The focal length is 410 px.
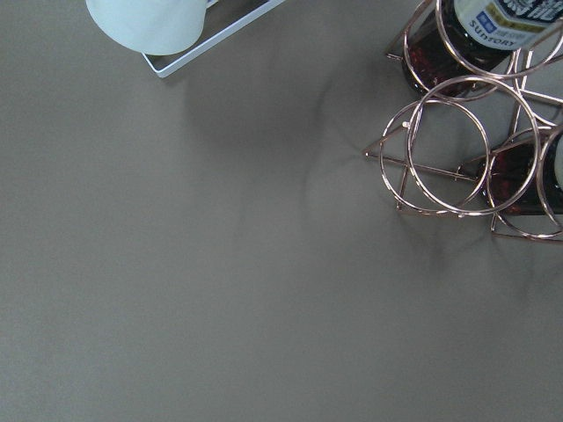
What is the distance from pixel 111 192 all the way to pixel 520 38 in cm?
33.5

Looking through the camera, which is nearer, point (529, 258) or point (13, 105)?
point (13, 105)

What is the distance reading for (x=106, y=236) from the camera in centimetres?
35.9

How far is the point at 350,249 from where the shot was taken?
0.371 meters

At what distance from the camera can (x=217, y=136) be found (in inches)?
14.31

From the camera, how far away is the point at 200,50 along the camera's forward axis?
14.00 inches

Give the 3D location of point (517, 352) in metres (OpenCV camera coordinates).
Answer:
(0.220, 0.130, 0.381)

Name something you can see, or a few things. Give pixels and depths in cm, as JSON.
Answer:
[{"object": "basket", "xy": [457, 149], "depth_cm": 37.6}, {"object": "bottle", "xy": [510, 18], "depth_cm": 25.4}]

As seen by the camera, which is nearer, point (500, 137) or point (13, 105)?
point (13, 105)

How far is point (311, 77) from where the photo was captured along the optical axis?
367 millimetres

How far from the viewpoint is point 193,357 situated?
0.365m

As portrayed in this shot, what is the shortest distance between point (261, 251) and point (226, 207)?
0.051 meters

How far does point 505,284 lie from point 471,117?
157 millimetres

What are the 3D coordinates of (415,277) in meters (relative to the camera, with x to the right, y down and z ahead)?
(0.122, 0.059, 0.375)

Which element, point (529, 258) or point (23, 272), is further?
point (529, 258)

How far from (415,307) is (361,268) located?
2.42 inches

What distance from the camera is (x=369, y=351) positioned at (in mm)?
373

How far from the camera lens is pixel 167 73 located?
0.357m
